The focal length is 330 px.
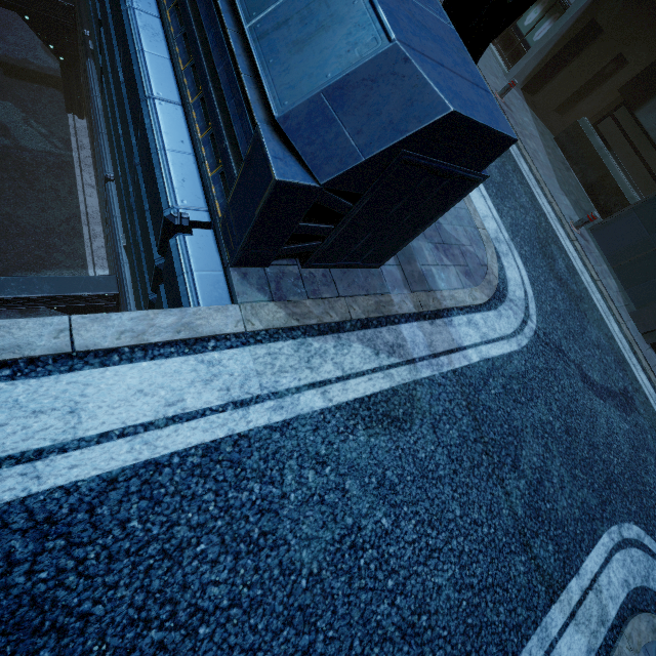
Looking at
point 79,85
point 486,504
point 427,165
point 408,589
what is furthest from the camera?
point 79,85

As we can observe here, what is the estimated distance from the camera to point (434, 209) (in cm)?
330

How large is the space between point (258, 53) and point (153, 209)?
82.0 inches

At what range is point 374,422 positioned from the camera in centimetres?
335

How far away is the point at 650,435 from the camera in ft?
22.0

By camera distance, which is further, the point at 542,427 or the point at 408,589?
the point at 542,427

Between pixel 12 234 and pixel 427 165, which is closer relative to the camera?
pixel 427 165

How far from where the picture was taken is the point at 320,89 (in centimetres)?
226

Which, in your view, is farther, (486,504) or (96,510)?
(486,504)

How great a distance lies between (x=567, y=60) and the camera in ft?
39.9

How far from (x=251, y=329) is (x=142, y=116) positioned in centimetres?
283

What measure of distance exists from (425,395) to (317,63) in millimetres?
3316

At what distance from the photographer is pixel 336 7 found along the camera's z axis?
231 centimetres

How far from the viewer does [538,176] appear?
9.56 m

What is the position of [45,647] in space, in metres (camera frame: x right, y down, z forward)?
(-1.49, 1.68, 1.73)

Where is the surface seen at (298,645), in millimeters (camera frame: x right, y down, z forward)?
(-205, 2225, 2301)

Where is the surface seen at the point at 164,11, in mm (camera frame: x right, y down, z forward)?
(-2035, -3935, 4082)

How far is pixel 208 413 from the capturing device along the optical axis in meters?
2.57

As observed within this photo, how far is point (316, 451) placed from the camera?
2.91m

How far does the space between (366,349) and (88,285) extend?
891 cm

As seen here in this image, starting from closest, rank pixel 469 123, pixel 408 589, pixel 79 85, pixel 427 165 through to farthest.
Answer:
pixel 469 123, pixel 427 165, pixel 408 589, pixel 79 85

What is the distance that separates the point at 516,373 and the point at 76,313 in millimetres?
11316

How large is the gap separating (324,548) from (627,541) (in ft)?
17.0
